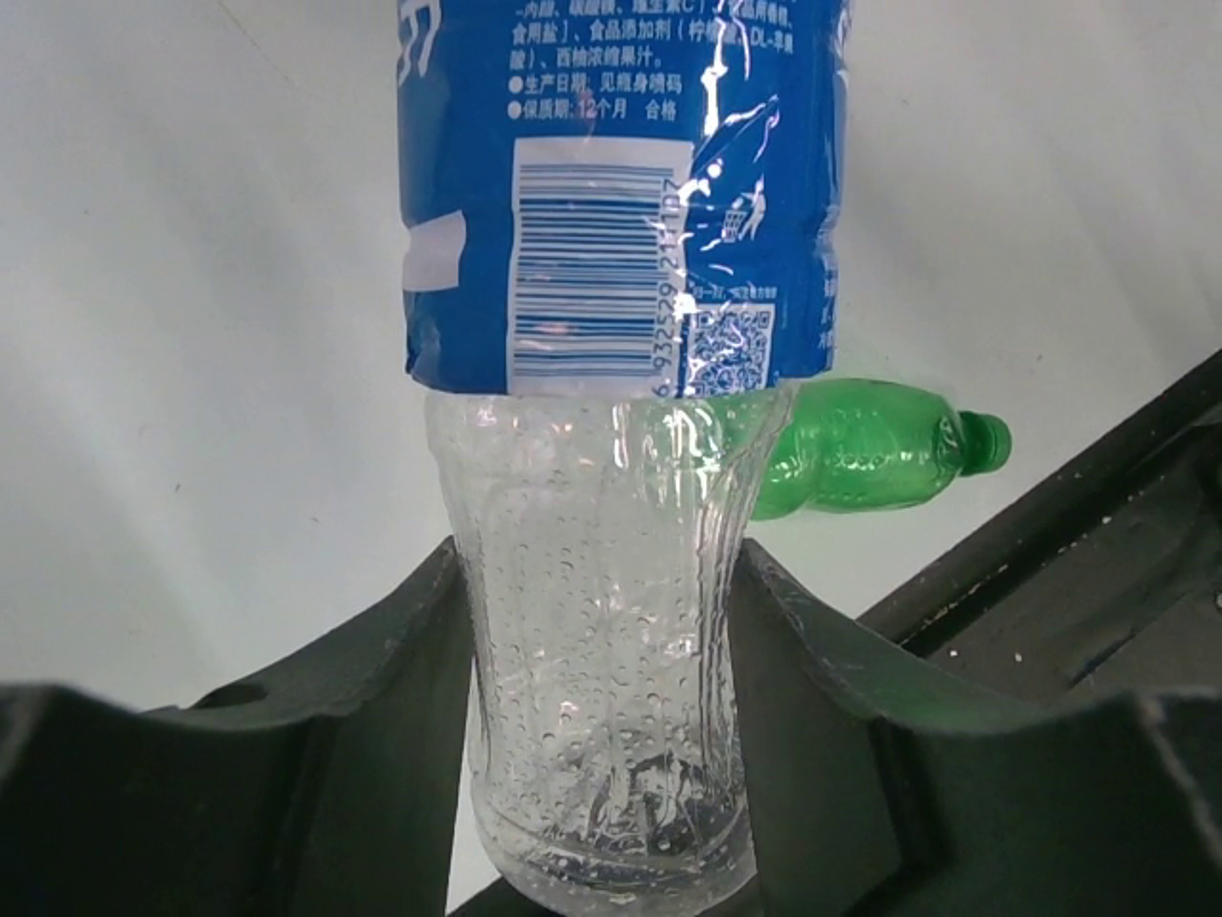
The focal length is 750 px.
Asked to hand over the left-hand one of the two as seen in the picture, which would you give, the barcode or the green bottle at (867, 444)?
The barcode.

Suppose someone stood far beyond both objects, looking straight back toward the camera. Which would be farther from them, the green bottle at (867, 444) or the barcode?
The barcode.

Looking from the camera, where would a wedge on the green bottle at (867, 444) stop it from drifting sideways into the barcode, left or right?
Left.

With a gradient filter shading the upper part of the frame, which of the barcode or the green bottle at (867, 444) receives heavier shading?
The barcode.

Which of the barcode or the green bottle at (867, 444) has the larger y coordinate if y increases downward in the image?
The green bottle.

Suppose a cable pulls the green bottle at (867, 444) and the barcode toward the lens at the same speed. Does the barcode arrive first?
Yes.

